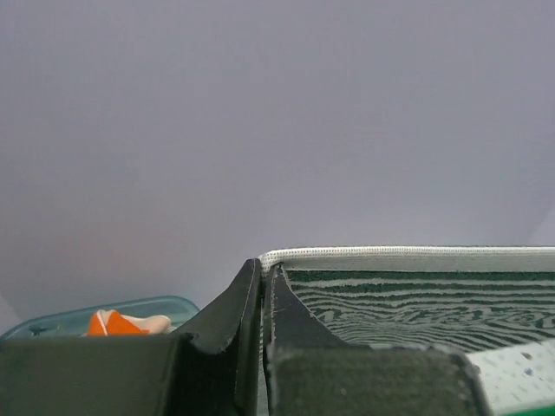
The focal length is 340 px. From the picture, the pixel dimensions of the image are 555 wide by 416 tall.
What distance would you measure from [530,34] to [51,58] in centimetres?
67.4

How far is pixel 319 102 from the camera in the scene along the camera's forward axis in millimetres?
509

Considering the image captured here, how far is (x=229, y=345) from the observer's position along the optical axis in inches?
2.41

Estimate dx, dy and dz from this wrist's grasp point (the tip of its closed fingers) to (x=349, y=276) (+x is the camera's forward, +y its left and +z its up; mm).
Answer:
(9, -39, -6)

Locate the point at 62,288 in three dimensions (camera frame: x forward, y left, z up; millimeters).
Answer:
(642, 423, -148)

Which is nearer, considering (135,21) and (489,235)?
(135,21)

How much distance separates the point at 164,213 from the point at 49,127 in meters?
0.204

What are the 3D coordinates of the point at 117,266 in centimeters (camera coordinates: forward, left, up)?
(63.2, 31.2, -10.5)

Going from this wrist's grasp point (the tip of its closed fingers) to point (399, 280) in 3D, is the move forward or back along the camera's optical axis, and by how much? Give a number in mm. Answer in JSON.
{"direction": "forward", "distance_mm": 19}

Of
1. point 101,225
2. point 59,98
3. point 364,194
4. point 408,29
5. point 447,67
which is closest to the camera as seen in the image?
point 59,98

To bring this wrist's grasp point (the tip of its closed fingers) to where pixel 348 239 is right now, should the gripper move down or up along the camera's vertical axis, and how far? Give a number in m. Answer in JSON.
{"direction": "down", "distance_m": 0.036}

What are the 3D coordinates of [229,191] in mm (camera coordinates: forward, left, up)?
(575, 91, 32)

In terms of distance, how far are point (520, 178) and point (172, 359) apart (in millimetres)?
849

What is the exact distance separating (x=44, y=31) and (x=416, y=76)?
499mm

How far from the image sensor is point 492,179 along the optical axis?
689 millimetres

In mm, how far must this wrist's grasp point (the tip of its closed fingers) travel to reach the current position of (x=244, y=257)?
544

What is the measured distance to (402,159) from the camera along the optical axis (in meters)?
0.607

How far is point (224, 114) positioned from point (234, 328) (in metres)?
0.452

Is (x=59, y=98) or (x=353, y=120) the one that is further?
(x=353, y=120)

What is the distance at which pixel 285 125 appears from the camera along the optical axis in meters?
0.520

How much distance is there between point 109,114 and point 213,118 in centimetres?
14.0

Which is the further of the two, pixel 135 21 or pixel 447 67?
pixel 447 67

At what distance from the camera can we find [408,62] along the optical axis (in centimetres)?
49.9

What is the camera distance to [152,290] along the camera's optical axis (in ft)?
2.276

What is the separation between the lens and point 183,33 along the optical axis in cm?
41.9

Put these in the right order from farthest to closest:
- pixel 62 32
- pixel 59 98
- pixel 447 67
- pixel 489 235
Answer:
pixel 489 235 > pixel 447 67 > pixel 59 98 > pixel 62 32

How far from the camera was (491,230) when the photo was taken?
0.800 meters
